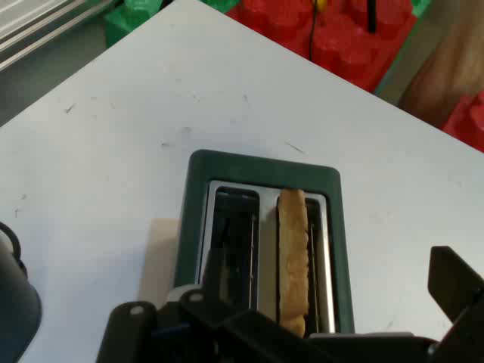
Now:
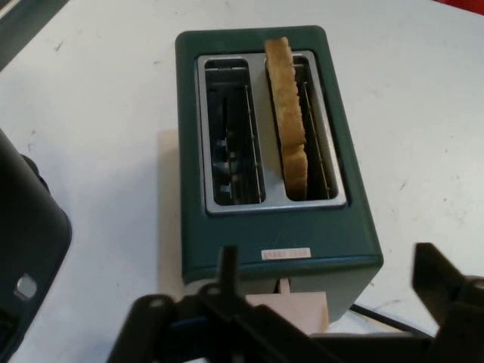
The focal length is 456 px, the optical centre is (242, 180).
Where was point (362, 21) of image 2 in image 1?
[372, 138]
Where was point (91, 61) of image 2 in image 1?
[100, 130]
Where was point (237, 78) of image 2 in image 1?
[245, 205]
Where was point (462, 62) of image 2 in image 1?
[462, 200]
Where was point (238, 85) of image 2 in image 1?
[245, 211]
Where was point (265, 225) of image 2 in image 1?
out of view
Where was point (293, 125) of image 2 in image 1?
[298, 297]
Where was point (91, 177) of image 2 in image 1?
[74, 257]
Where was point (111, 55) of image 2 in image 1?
[121, 127]
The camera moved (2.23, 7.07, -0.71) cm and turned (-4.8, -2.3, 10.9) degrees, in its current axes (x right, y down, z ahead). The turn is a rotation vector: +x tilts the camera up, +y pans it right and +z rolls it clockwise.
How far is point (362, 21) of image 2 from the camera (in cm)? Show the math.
Same point in image 1: (372, 138)
Lens distortion: small
Without the rotation = (372, 138) rotated by (4.8, 2.3, -10.9) degrees = (380, 72)
Disparity in y = 72 - 21 = 51 px
Pixels from centre = 72 - 180 = -108 px
Depth = (focal length × move down - pixels from centre × move ahead) / disparity = (456 × 7.07 - (-108) × (-0.71)) / 51 = (3223.92 - 76.68) / 51 = 3147.24 / 51 = 61.7 cm
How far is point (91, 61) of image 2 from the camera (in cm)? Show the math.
Same point in image 1: (100, 130)
Lens distortion: small
Without the rotation = (100, 130) rotated by (4.8, 2.3, -10.9) degrees = (108, 118)
Disparity in y = 118 - 61 = 57 px
Pixels from centre = 118 - 180 = -62 px
Depth = (focal length × move down - pixels from centre × move ahead) / disparity = (456 × 7.07 - (-62) × (-0.71)) / 57 = (3223.92 - 44.02) / 57 = 3179.9 / 57 = 55.8 cm
